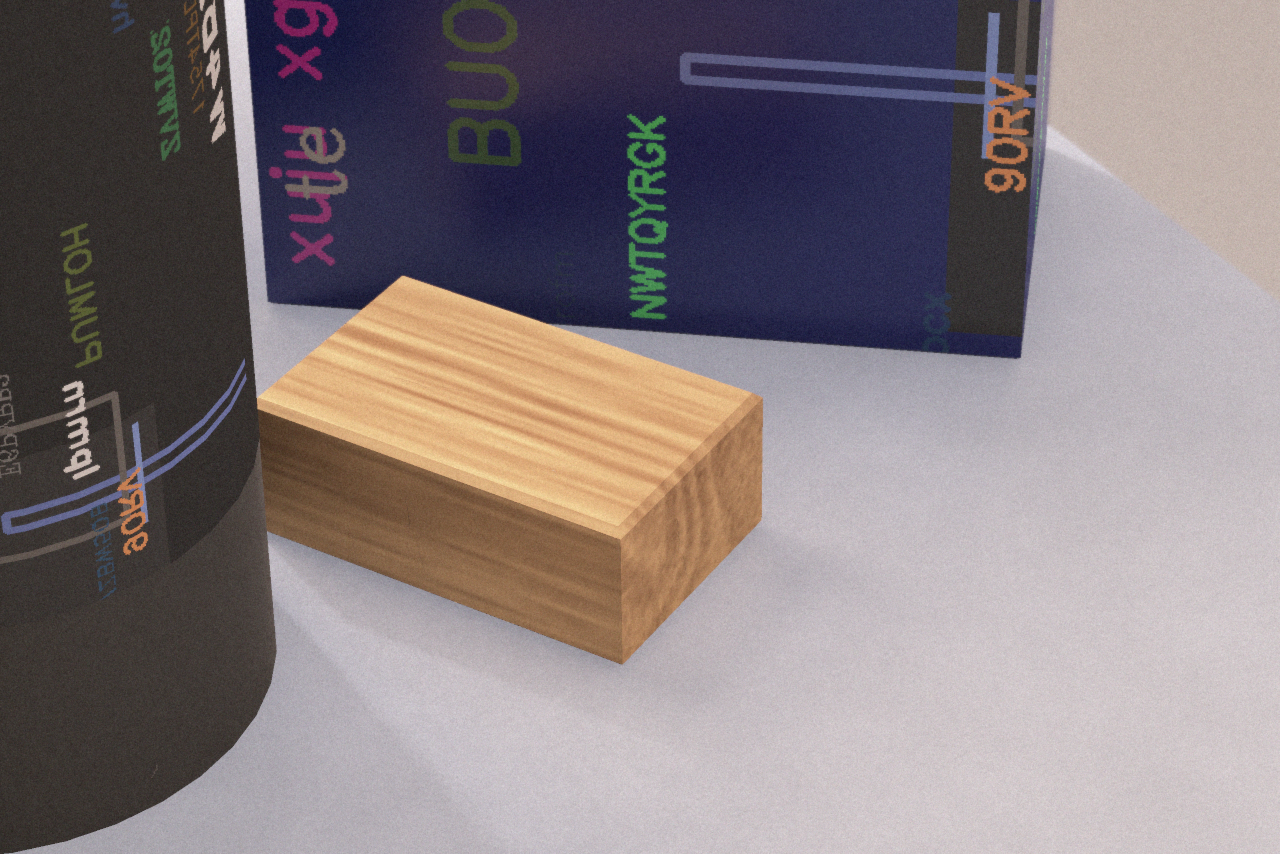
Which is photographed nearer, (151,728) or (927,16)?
(151,728)

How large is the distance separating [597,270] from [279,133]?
0.058 m

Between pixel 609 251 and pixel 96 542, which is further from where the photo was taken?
pixel 609 251

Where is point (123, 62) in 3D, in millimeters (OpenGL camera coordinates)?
(-66, 46, -491)

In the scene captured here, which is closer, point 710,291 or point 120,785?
point 120,785

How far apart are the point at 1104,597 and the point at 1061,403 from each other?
0.170 ft

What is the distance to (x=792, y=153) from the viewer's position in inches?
24.74

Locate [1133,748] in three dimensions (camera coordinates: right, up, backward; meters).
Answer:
(0.072, -0.047, -0.564)

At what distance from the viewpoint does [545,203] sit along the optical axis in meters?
0.641

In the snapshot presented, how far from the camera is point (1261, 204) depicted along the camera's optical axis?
2393mm

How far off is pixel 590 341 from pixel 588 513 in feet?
0.148

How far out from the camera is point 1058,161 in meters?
0.697

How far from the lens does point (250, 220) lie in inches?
26.92

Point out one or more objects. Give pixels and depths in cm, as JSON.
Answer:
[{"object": "block", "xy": [511, 466], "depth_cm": 57.9}]

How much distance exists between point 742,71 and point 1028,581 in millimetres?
95

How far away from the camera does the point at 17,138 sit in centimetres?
48.5

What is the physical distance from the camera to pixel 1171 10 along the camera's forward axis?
2.593 m

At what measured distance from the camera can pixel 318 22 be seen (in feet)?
2.058
